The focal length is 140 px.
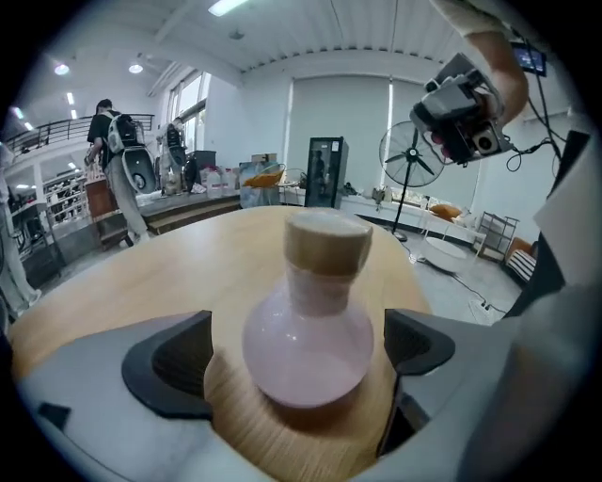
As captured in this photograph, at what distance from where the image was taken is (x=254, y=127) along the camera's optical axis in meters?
2.385

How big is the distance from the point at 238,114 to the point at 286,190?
2.115m

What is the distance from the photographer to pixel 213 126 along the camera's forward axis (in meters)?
2.645

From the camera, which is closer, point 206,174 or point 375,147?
point 375,147

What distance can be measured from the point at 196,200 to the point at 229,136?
1.794 metres

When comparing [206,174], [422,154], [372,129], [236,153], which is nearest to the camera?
[422,154]

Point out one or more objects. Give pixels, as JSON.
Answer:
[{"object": "small container", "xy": [311, 330]}]

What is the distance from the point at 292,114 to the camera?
2.172 meters

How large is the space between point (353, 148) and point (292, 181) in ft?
4.167

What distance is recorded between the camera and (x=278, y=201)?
268.4 centimetres

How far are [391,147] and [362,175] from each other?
77.8cm

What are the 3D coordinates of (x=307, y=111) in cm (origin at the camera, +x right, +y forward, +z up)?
(10.5, 207.4, 229.9)

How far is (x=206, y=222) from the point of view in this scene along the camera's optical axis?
0.330 m

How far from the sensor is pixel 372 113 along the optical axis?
1.734 metres

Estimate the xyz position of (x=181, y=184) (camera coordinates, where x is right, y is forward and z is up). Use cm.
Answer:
(-266.3, 247.8, 117.2)

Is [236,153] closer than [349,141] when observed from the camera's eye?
No

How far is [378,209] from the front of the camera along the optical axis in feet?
7.019

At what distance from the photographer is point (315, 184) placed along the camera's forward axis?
1643mm
